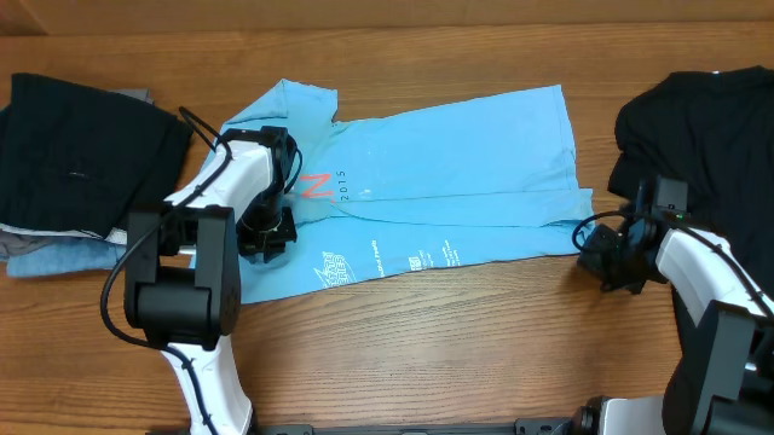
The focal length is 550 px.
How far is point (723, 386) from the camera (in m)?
0.440
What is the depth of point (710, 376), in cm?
44.2
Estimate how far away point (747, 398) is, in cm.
44.9
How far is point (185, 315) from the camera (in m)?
0.507
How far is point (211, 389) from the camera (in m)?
0.589
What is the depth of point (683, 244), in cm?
59.1
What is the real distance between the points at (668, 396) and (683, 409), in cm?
3.3
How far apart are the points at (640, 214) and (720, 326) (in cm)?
31.7
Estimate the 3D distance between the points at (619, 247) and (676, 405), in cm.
32.0
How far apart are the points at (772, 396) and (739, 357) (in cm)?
5.3
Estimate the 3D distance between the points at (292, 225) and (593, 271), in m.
0.457
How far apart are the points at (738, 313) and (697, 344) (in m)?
0.043
